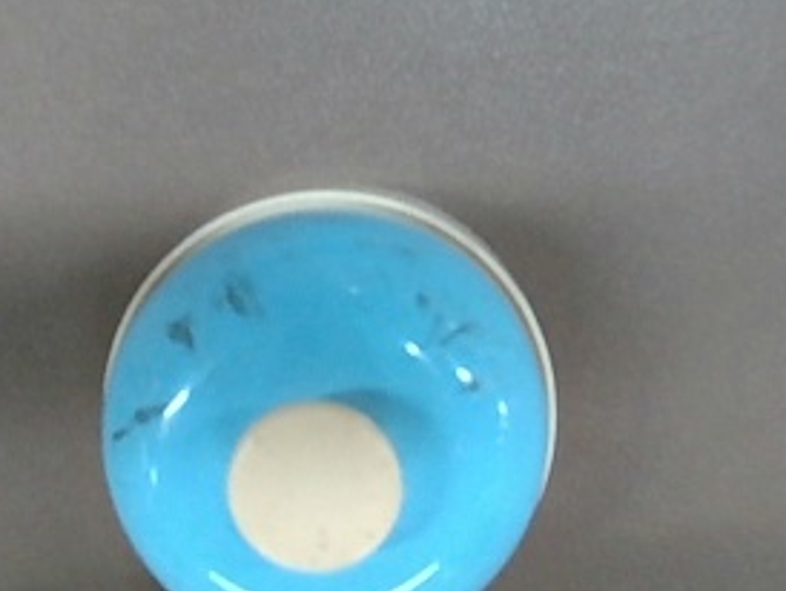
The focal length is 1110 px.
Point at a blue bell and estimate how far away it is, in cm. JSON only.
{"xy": [328, 463], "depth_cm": 12.6}
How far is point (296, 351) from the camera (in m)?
0.129
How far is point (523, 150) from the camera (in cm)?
16.0
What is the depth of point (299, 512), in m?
0.127
